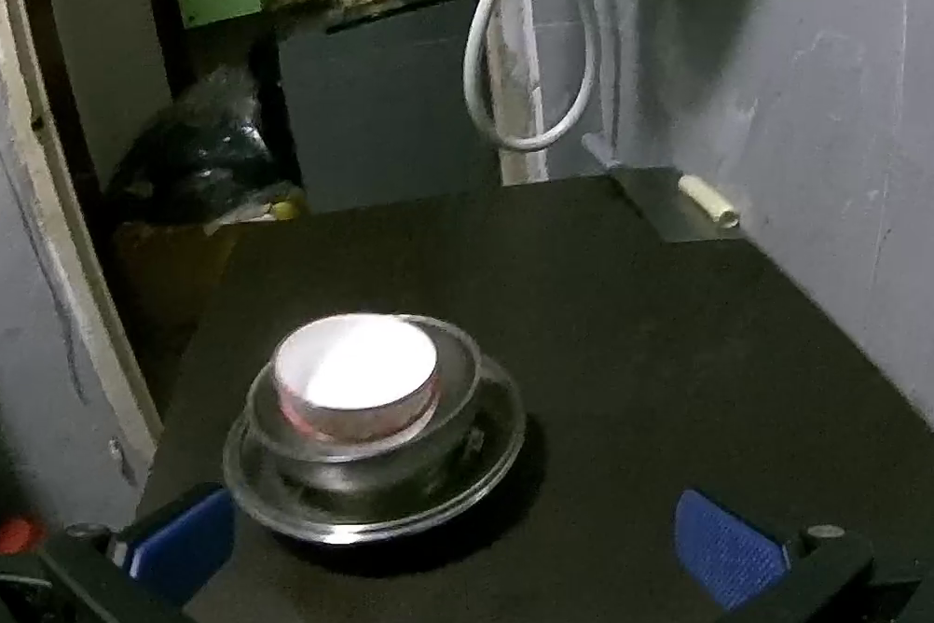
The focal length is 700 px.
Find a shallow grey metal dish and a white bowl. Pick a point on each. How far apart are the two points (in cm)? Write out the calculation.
Shallow grey metal dish: at (314, 515), depth: about 32.8 cm
White bowl: at (355, 376), depth: about 35.1 cm
Gap in the image plane: about 7.0 cm
Depth gap = 35.1 - 32.8 = 2.3 cm
Straight-line distance = sqrt(gap in the image plane^2 + depth gap^2) = sqrt(7.0^2 + 2.3^2) = 7.4 cm
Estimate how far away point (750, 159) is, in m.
0.557
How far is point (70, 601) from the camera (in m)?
0.070
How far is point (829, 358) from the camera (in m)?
0.426
